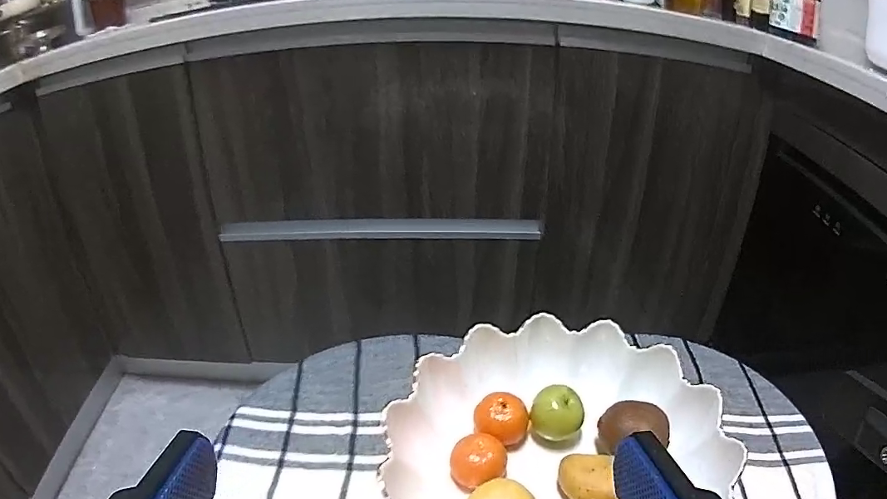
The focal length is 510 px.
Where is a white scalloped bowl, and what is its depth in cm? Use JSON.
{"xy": [593, 360], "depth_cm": 45.5}
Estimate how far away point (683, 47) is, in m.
0.67
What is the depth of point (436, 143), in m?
0.80
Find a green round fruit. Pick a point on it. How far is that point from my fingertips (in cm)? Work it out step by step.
Where the fingertips would meet: at (414, 426), depth ≈ 13.1 cm
Green round fruit: at (556, 409), depth ≈ 40.3 cm
Forward = object depth - fingertip depth = 40.3 - 13.1 = 27.2 cm
Right of the fingertips ≈ 11.7 cm
Down from the fingertips ≈ 6.1 cm
Distance = √(forward² + right² + down²) = √(27.2² + 11.7² + 6.1²) = 30.2 cm
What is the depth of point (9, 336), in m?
0.74
